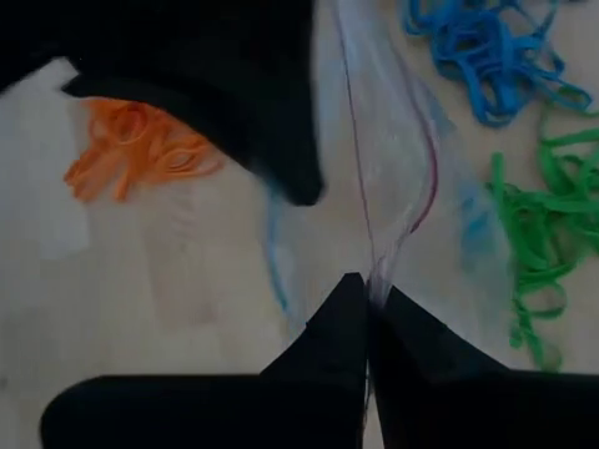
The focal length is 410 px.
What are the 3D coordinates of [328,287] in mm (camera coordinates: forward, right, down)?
(273, 20, 42)

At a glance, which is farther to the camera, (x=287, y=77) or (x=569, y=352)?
(x=569, y=352)

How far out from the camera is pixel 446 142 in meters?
0.264

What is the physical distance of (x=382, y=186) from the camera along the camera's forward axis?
26.8cm

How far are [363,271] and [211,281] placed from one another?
0.107 m

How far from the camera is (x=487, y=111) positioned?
0.258 metres

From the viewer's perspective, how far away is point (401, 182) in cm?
26.6

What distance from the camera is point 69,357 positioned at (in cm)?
30.8

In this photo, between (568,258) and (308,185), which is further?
(568,258)

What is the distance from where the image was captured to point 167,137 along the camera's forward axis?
29.9 cm

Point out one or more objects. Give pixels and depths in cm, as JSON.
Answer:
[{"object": "zip strip", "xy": [372, 255], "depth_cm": 26.8}]

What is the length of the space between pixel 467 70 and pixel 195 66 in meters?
0.203

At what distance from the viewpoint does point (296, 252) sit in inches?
11.00

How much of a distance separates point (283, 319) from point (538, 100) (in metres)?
0.222

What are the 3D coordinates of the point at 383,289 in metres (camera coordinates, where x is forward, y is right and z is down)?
(0.092, 0.019, 0.015)

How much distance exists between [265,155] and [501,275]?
18.9cm

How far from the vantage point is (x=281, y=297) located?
0.279 m

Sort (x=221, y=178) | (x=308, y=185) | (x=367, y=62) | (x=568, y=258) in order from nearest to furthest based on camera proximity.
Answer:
(x=308, y=185)
(x=568, y=258)
(x=367, y=62)
(x=221, y=178)
